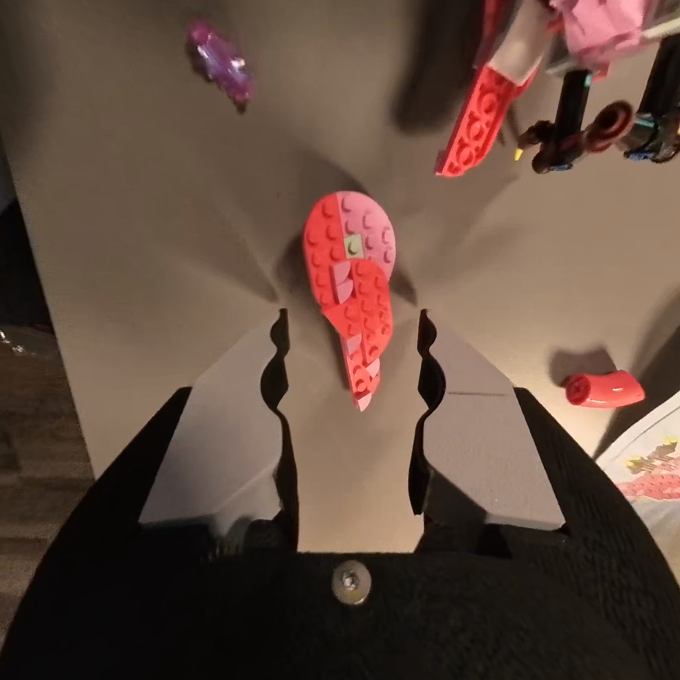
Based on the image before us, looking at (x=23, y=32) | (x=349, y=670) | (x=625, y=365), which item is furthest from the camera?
(x=625, y=365)

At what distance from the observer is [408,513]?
20.0 centimetres

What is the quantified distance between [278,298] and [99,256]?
8.0 centimetres

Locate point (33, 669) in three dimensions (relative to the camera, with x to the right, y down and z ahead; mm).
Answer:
(-40, 43, 47)

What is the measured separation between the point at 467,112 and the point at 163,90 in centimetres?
11.2

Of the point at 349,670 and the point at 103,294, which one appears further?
the point at 103,294

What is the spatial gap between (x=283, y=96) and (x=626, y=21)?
105 millimetres

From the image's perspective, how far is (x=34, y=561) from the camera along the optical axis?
121.0cm

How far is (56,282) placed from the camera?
16.3cm

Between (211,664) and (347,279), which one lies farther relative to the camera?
(347,279)

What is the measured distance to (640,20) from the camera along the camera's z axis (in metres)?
0.074

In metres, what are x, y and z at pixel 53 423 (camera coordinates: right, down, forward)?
(-0.805, 0.238, 1.013)

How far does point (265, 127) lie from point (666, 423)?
0.225 metres

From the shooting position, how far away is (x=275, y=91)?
0.131 m

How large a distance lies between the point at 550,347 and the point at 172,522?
165mm

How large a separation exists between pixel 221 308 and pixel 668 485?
10.03 inches

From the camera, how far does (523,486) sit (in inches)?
2.57

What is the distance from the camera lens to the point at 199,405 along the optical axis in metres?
0.089

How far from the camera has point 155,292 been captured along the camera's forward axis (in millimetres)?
162

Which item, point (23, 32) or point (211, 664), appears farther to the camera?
point (23, 32)

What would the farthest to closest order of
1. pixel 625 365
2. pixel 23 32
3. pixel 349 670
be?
1. pixel 625 365
2. pixel 23 32
3. pixel 349 670

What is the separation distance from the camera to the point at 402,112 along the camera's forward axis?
13.1 centimetres

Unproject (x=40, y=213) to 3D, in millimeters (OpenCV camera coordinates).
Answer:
(-126, -54, 153)
